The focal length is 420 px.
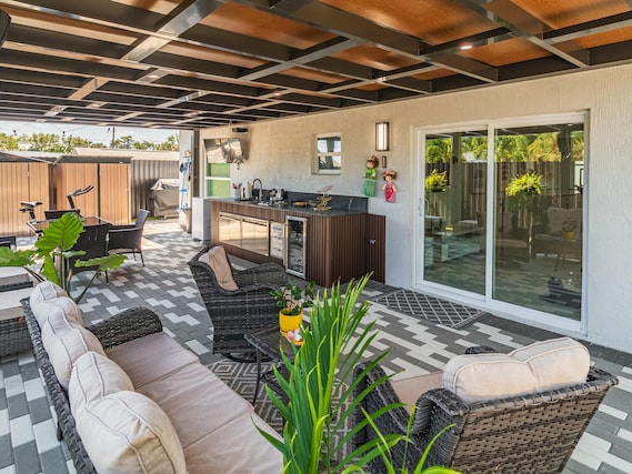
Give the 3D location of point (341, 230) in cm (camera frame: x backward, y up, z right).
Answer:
(-619, 10, 38)

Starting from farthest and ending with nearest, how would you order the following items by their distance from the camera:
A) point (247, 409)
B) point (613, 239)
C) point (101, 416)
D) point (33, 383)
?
point (613, 239)
point (33, 383)
point (247, 409)
point (101, 416)

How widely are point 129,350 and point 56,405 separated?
3.55 ft

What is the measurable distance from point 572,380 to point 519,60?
362cm

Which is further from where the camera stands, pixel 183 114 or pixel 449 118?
pixel 183 114

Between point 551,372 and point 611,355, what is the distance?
298 cm

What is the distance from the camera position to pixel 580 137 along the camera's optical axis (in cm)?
433

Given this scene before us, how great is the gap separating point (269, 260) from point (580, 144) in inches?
189

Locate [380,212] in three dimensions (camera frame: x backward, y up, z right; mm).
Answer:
(-6327, 372, 977)

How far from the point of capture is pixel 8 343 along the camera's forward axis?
364 cm

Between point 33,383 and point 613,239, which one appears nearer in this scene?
point 33,383

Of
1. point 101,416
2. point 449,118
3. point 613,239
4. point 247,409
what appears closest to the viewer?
point 101,416

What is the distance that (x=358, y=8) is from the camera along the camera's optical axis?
9.42 ft

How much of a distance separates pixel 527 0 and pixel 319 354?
2.81 m

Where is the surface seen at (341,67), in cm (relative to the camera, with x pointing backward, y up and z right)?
(-420, 172, 26)

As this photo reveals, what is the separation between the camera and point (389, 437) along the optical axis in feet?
3.78

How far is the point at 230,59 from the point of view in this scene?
414 centimetres

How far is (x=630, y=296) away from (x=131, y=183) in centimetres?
1393

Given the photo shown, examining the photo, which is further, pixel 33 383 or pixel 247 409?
pixel 33 383

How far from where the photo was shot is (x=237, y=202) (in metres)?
8.15

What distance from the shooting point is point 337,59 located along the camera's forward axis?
4.16 metres

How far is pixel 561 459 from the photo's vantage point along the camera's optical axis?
1.92m

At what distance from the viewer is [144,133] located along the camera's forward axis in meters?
28.0
